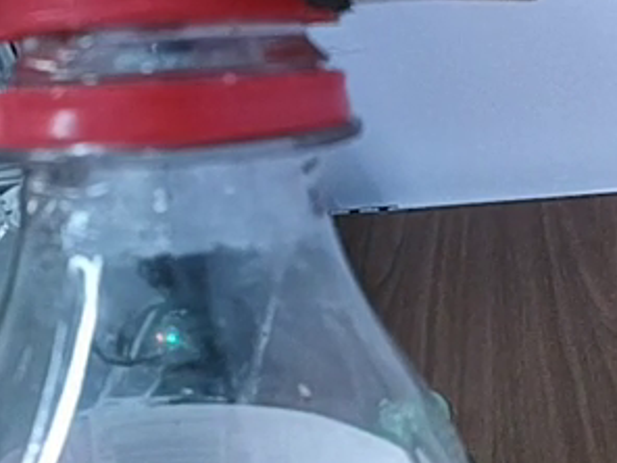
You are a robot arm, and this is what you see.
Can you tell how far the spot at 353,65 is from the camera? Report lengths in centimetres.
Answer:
64.0
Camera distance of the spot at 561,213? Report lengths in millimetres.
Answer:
621
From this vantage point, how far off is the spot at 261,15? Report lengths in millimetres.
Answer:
58
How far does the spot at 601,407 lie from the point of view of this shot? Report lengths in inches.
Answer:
17.5
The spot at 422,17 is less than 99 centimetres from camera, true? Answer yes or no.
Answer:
Yes
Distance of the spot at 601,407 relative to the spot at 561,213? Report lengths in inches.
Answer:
8.8
